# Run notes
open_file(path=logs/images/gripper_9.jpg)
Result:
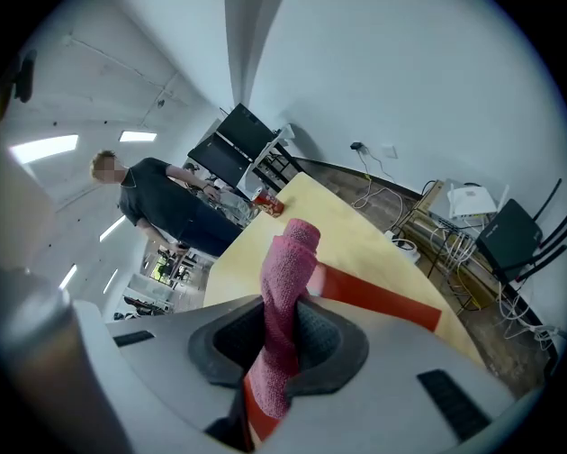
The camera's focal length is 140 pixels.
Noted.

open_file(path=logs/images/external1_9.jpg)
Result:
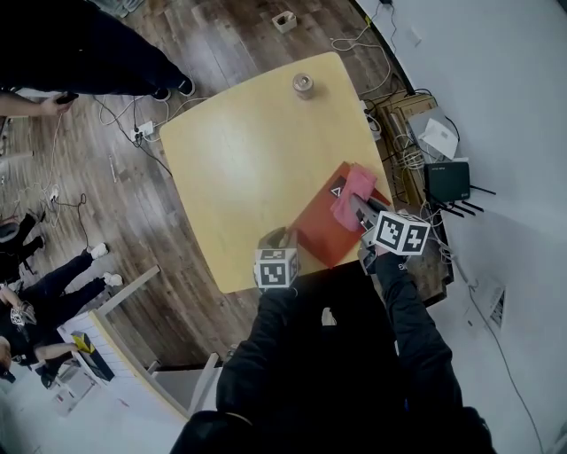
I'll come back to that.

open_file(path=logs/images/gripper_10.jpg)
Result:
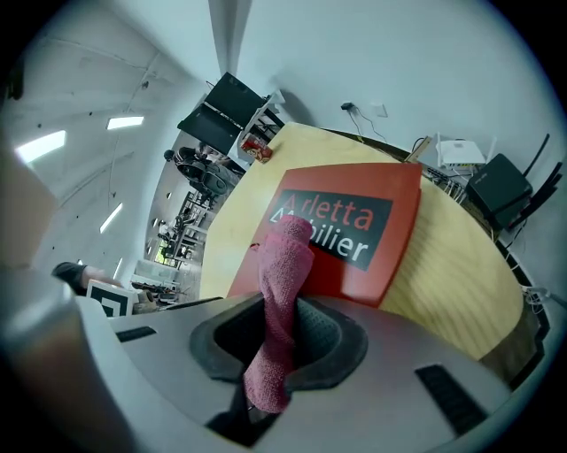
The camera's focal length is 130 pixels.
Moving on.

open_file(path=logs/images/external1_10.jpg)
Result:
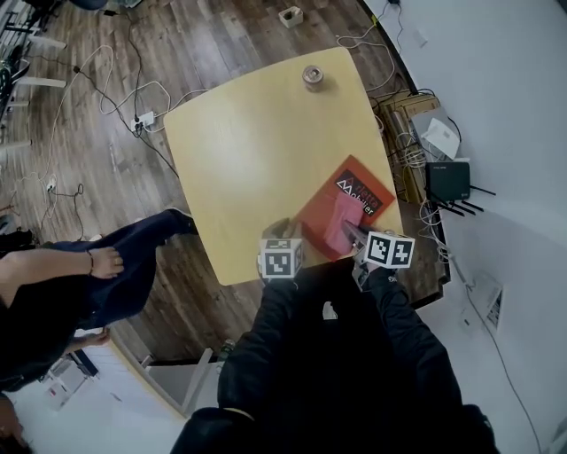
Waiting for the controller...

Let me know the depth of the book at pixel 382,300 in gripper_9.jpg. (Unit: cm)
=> The depth is 9.6 centimetres.
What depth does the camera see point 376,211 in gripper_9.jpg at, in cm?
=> Close to 90.3 centimetres.
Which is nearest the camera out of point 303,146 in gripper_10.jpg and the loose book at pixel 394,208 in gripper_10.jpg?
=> the loose book at pixel 394,208 in gripper_10.jpg
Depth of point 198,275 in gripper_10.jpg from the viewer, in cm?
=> Point 198,275 in gripper_10.jpg sits about 289.4 centimetres away.
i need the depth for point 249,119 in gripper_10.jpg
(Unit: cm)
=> The depth is 110.6 centimetres.
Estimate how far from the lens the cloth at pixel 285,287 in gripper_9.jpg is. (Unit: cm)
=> About 8.8 centimetres.
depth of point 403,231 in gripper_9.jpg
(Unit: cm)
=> About 57.0 centimetres from the camera.
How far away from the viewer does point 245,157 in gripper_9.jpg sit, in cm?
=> 125.9 centimetres from the camera.
